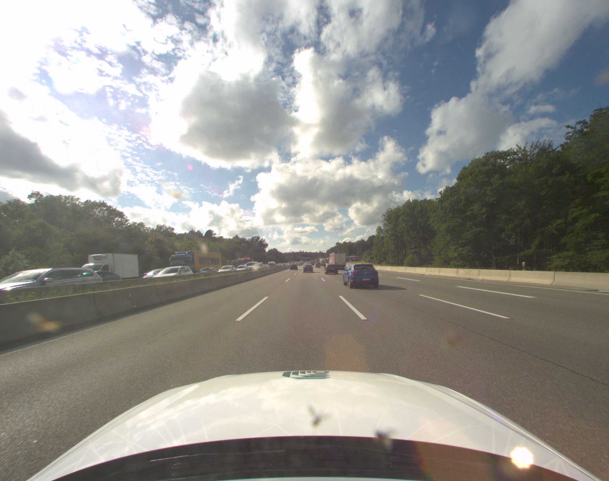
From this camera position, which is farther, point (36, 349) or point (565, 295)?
point (565, 295)

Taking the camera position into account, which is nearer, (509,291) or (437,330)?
(437,330)

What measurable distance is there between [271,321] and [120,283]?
7.82m

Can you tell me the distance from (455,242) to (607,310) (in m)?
71.6

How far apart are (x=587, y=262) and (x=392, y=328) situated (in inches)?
1868

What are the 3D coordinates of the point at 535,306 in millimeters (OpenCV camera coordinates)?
(7469, 2119, 9195)

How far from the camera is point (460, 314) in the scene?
8.01 m

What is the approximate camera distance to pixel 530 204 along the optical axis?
154ft

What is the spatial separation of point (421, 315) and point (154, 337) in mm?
6755

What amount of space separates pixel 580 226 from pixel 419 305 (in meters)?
44.1

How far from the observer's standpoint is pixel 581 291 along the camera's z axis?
518 inches

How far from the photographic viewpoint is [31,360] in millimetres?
4619

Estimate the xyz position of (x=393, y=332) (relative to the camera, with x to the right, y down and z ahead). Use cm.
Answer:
(190, 196, 604)

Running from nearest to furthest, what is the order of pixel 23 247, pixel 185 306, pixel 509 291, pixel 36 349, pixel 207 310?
pixel 36 349 → pixel 207 310 → pixel 185 306 → pixel 509 291 → pixel 23 247

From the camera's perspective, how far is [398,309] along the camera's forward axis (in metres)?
9.14

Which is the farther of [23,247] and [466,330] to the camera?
[23,247]

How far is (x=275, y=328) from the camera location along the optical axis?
6600 mm

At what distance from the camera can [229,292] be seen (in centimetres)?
1644

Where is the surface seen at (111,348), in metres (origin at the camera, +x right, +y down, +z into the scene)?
(-3.64, 2.02, 5.22)

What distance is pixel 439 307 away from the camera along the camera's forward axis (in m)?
9.32

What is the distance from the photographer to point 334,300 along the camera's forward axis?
11.7 m

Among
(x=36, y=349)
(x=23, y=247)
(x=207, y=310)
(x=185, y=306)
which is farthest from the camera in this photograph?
(x=23, y=247)

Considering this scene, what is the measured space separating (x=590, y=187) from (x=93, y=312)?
205 ft
